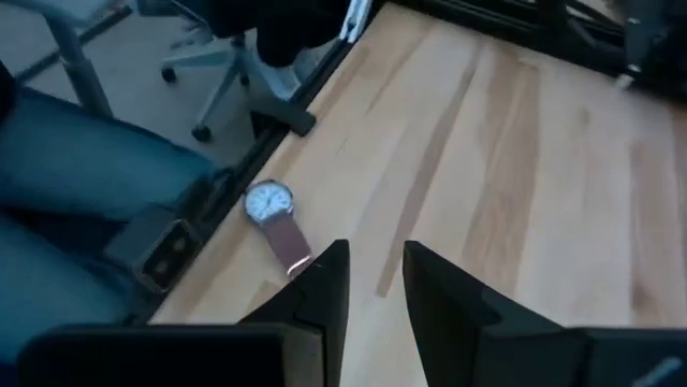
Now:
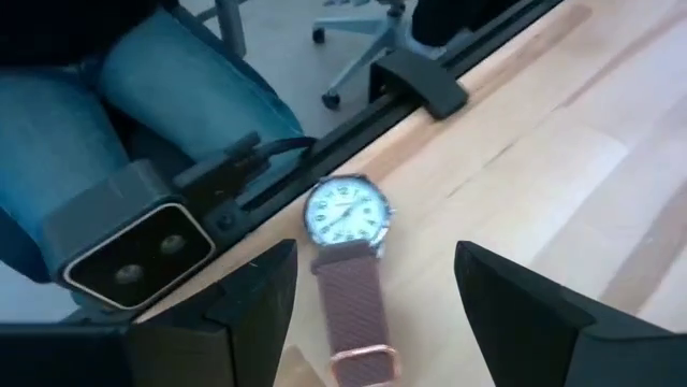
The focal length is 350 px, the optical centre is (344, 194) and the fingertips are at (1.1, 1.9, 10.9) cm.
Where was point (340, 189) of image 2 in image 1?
[260, 191]
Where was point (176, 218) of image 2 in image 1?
[180, 229]
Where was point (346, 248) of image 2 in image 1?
[274, 219]
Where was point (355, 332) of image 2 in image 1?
[294, 254]
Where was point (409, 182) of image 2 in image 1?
[297, 175]
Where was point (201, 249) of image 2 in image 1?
[193, 245]
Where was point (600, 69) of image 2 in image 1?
[383, 82]
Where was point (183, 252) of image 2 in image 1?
[185, 248]
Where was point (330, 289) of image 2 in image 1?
[273, 239]
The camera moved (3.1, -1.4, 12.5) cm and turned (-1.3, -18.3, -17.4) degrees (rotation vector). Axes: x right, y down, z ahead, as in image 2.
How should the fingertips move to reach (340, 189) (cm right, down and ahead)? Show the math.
Match in image 1: (260, 191)
Lens distortion: small
Without the rotation = (260, 191) rotated by (1.3, 18.3, 17.4) degrees = (378, 176)
Shift in x = 378 − 340 = 38 px
Pixels from centre = 378 − 344 = 34 px
Depth = (focal length × move right − pixels from centre × move ahead) / shift = (350 × 3.1 − 34 × 12.5) / 38 = (1085 − 425) / 38 = 660 / 38 = 17.4 cm
Right of the camera = (x − centre x) × depth / focal length = (340 − 344) × 17.4 / 350 = -0.2 cm
Down from the camera = (y − centre y) × depth / focal length = (189 − 194) × 17.4 / 350 = -0.2 cm
Offset = (right, down, depth) − fingertips = (-0.2, -0.2, 17.4) − (1.1, 1.9, 10.9) = (-1.3, -2.1, 6.5) cm
Would the fingertips close on that exact spot? no
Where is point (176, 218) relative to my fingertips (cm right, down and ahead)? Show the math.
Match in image 1: (180, 229)
Lens distortion: small
Without the rotation = (180, 229) rotated by (1.3, 18.3, 17.4) degrees = (299, 188)
Shift in x = 299 − 176 = 123 px
Pixels from centre = 299 − 344 = -45 px
Depth = (focal length × move right − pixels from centre × move ahead) / shift = (350 × 3.1 − (-45) × 12.5) / 123 = (1085 − (-562.5)) / 123 = 1647.5 / 123 = 13.4 cm
Right of the camera = (x − centre x) × depth / focal length = (176 − 344) × 13.4 / 350 = -6.4 cm
Down from the camera = (y − centre y) × depth / focal length = (218 − 194) × 13.4 / 350 = 0.9 cm
Offset = (right, down, depth) − fingertips = (-6.4, 0.9, 13.4) − (1.1, 1.9, 10.9) = (-7.5, -1.0, 2.5) cm
Would the fingertips close on that exact spot? no
